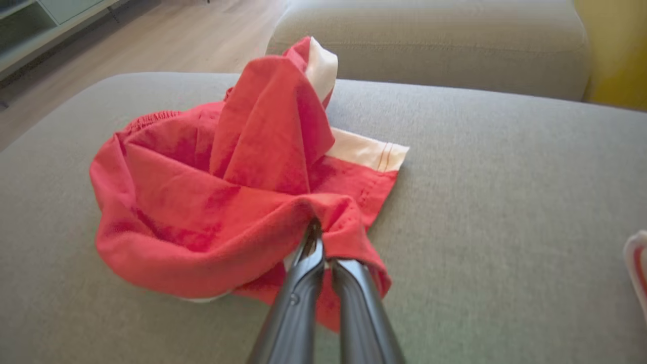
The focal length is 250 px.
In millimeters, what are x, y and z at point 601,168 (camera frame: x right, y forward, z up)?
(205, 176, 10)

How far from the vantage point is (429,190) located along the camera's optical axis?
0.18 meters

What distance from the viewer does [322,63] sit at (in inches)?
7.75

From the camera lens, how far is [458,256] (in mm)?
149

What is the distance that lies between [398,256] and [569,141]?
17.5 cm

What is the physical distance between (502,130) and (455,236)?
11.5 centimetres

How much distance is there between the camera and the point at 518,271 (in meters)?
0.14

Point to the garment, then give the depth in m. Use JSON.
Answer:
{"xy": [202, 192], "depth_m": 0.160}

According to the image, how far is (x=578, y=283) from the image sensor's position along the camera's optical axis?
0.434ft

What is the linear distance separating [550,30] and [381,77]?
268 millimetres

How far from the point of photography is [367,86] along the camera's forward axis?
0.27m

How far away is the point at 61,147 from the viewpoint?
0.28 m

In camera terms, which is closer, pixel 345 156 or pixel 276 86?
pixel 276 86

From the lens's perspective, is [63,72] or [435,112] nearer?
[435,112]

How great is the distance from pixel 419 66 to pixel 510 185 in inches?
11.96

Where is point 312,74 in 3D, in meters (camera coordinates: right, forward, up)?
(-0.008, 0.187, 0.080)

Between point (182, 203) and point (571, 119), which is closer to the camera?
point (182, 203)

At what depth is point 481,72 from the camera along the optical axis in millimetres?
390
